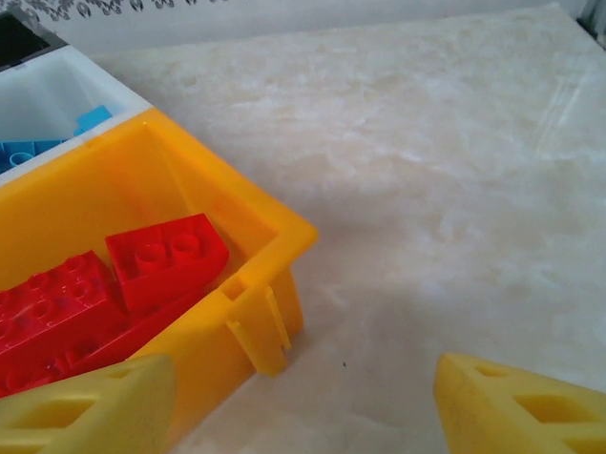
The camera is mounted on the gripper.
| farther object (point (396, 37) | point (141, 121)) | Point (396, 37). |
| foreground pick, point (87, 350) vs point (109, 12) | Point (87, 350). |
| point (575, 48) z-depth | 13.0 inches. |
